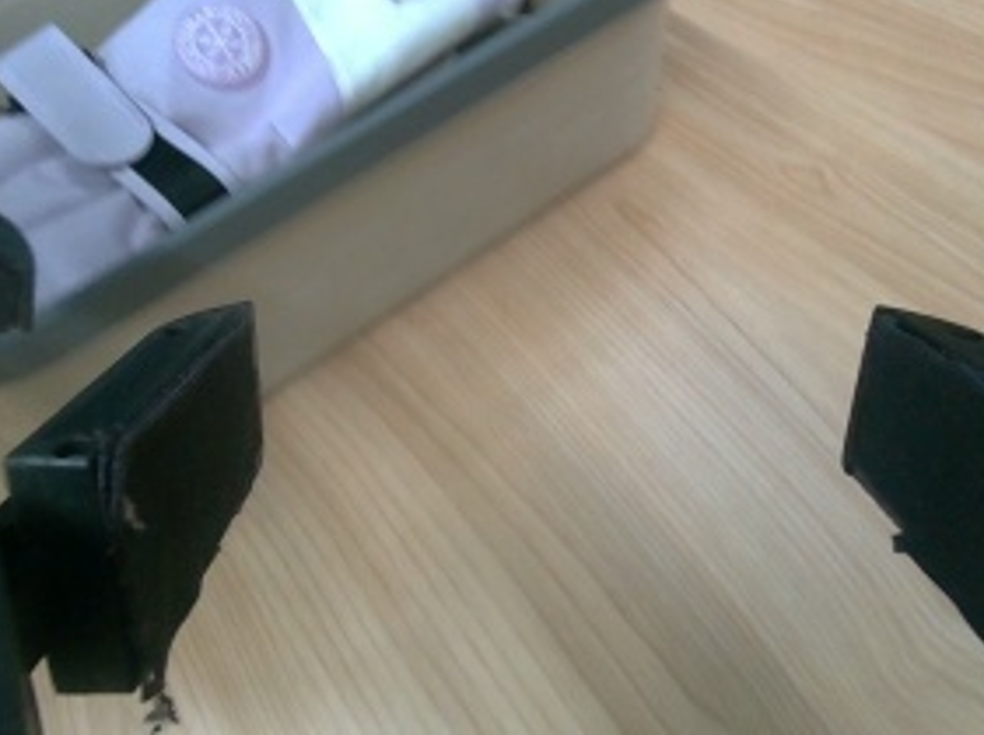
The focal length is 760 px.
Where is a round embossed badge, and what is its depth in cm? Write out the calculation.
Position in the image: (218, 36)
Opposite edges: (176, 45), (264, 45)
Span in the image = 264 - 176 = 88 px
Physical span ~ 2.8 cm
Distance = focal length * physical span / span in the image = 760 * 2.8 / 88 = 24.2 cm
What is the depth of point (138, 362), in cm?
7.7
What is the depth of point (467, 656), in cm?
20.8
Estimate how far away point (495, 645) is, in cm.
20.8
